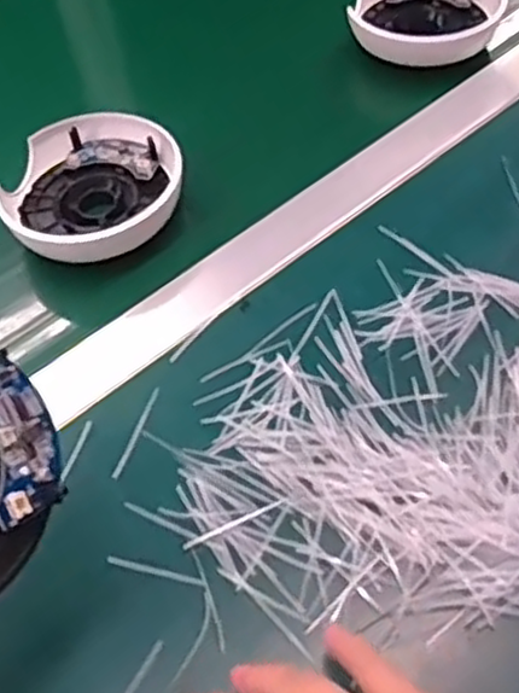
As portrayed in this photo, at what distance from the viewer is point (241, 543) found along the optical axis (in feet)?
1.320

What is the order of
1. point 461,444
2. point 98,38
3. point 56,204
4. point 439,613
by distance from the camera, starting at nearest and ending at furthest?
point 439,613 < point 461,444 < point 56,204 < point 98,38

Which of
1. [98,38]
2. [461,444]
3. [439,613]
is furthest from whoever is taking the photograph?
[98,38]

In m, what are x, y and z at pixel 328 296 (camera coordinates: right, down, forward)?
(0.040, -0.030, 0.481)

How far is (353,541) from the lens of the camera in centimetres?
39.7

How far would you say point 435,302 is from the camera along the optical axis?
472 mm

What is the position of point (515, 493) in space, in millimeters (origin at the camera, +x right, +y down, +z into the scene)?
(119, 66, 401)

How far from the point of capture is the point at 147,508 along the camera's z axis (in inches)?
16.33

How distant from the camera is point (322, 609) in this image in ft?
1.251

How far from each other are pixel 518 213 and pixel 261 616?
0.944 feet

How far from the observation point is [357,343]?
0.462 metres

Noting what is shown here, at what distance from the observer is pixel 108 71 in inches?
37.35

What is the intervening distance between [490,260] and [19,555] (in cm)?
31.2

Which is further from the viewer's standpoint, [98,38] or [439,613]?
[98,38]

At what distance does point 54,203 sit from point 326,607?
304mm

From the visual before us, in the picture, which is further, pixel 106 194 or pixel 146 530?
pixel 106 194

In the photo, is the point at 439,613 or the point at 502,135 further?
the point at 502,135

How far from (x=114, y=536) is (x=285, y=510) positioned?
82 mm

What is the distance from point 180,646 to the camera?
1.247 ft

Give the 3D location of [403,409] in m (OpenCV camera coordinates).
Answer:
(0.074, 0.031, 0.437)

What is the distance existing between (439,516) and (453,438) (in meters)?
0.042

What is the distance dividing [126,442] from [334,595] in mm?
129

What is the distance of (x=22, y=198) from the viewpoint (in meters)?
0.541
